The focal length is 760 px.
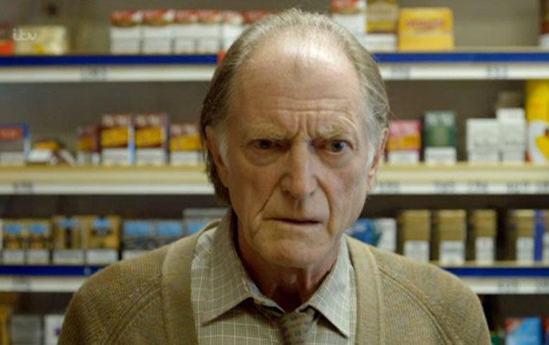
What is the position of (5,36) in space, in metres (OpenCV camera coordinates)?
(-1.11, -0.56, 3.16)

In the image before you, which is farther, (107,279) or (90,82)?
(90,82)

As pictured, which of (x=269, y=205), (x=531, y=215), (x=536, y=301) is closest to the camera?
(x=269, y=205)

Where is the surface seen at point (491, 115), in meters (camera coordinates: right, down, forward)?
(1.01, -0.27, 3.55)

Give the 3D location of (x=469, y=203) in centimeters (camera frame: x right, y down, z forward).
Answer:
(90, 14, 354)

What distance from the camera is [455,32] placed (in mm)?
3559

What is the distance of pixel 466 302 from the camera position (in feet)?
4.54

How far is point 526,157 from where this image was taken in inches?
121

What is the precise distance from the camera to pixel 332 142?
1151mm

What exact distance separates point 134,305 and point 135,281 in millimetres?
48

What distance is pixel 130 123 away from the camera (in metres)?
3.10

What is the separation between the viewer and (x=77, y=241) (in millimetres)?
3098

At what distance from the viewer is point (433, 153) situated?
121 inches

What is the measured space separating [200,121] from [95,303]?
1.18 ft

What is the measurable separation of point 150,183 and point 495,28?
1.76 meters

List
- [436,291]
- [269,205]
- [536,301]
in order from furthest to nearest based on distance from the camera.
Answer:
[536,301] > [436,291] > [269,205]

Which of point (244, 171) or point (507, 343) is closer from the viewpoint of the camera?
point (244, 171)

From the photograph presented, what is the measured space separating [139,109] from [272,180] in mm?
2571

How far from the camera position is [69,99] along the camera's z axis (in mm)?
3615

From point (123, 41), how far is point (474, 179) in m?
1.50

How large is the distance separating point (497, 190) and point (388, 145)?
0.46 metres

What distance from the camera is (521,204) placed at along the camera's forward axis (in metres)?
3.53

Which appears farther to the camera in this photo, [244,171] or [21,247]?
[21,247]
